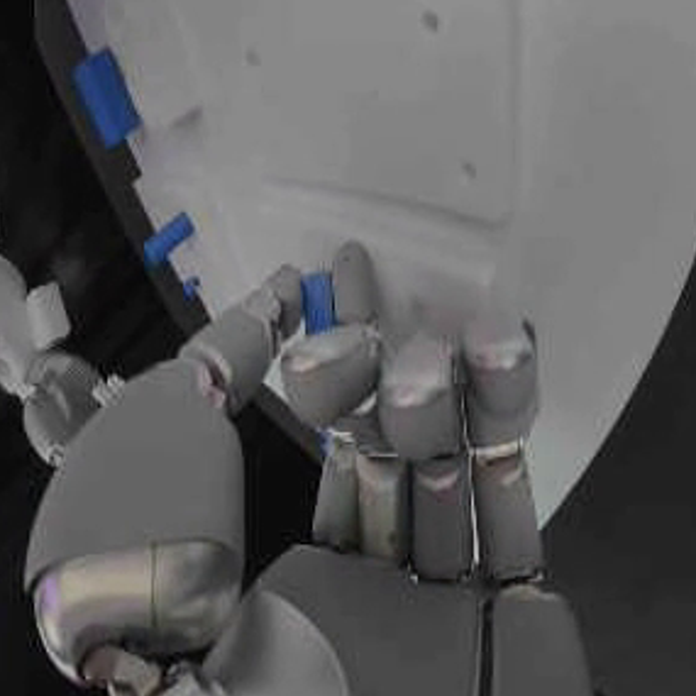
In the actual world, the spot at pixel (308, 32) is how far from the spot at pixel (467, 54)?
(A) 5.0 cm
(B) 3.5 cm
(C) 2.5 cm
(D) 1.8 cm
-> A
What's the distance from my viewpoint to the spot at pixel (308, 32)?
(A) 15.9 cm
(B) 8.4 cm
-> B
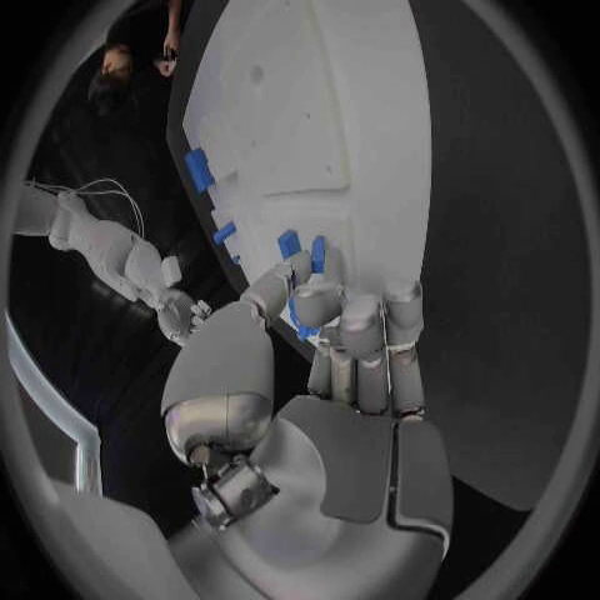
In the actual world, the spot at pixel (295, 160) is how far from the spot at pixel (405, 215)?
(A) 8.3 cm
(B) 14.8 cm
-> A
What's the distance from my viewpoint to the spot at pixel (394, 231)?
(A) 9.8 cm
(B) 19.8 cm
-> A
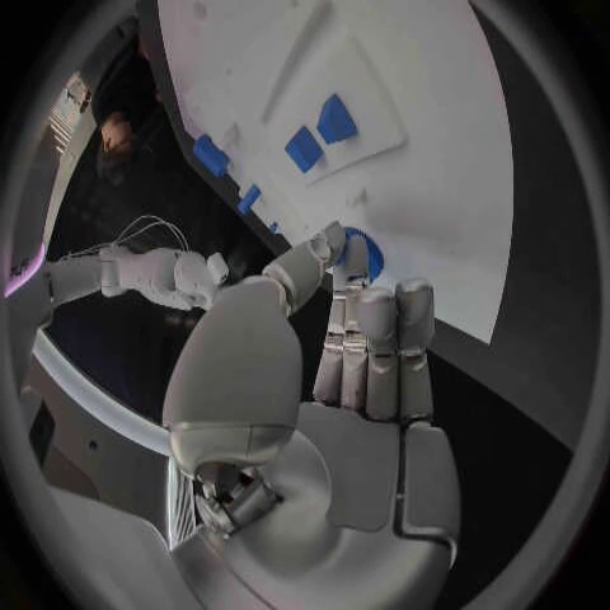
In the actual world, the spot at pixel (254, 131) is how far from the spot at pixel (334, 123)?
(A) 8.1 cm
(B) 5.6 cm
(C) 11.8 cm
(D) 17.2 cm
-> C
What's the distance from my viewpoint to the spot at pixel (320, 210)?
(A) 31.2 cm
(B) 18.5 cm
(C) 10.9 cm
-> B
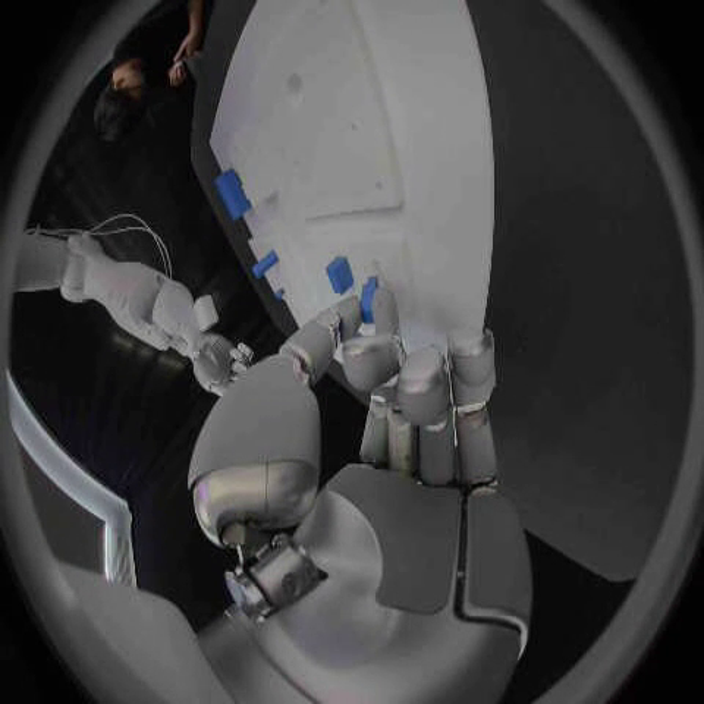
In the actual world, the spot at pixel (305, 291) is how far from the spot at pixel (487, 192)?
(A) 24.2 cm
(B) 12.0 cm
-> A
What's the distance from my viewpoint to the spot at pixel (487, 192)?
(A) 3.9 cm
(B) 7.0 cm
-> B
